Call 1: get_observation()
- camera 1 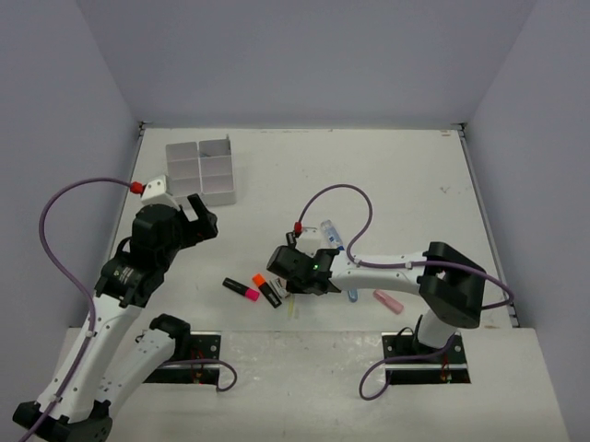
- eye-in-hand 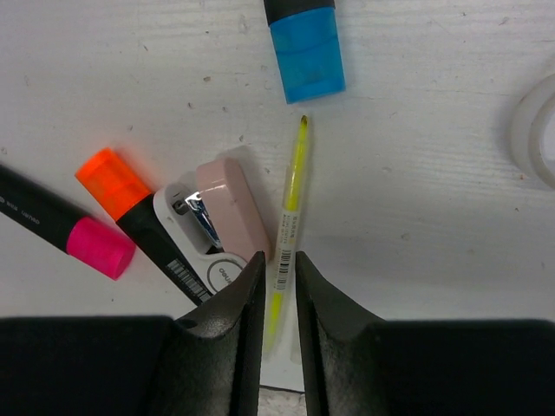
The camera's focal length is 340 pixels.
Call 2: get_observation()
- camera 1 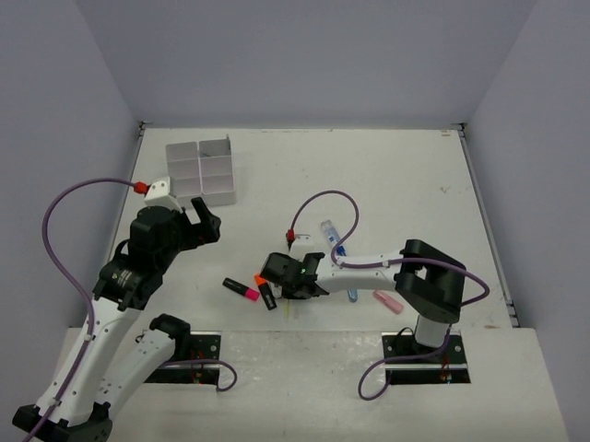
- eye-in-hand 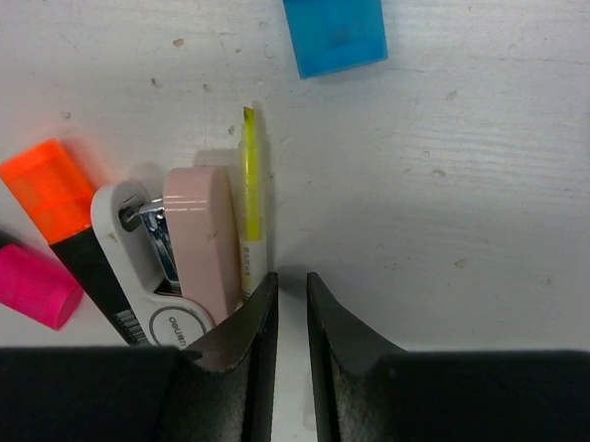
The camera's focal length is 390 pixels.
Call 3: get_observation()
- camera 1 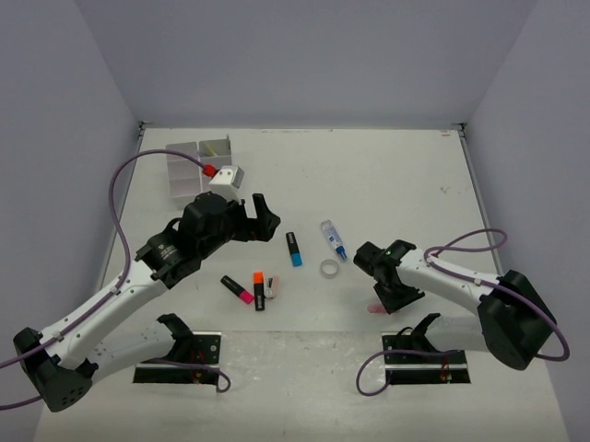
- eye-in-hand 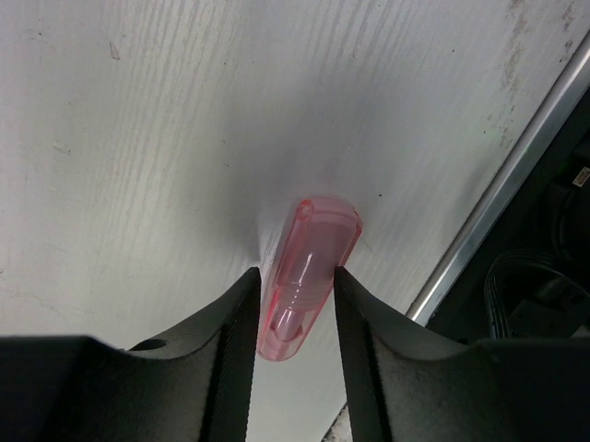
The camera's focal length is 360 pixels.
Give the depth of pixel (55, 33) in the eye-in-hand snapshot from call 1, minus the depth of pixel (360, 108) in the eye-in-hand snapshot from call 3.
0.037 m
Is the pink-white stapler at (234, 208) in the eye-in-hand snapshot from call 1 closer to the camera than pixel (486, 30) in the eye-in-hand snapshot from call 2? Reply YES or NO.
NO
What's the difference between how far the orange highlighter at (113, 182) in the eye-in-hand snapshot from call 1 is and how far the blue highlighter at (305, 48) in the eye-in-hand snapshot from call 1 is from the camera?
~0.038 m
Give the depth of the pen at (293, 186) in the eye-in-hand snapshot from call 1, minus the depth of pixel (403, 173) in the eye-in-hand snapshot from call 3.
0.024 m
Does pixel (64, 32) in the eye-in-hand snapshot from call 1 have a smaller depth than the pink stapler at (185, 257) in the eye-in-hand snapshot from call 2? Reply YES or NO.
NO
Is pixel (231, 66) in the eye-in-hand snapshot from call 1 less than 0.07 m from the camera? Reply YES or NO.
NO
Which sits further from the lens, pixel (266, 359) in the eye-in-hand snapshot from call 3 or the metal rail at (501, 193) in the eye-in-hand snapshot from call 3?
pixel (266, 359) in the eye-in-hand snapshot from call 3
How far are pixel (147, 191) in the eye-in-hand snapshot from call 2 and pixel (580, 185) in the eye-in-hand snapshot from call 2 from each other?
~0.150 m
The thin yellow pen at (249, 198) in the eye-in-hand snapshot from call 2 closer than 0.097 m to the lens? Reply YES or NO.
NO
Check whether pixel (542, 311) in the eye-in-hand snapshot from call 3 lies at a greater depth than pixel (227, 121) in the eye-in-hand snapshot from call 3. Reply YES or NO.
YES
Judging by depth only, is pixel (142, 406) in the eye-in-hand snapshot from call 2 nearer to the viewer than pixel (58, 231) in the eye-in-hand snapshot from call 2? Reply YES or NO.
YES
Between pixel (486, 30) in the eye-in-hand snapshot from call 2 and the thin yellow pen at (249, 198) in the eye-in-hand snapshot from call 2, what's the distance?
~0.089 m
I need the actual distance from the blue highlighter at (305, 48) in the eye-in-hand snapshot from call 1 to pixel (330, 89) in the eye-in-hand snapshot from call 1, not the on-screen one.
~0.019 m
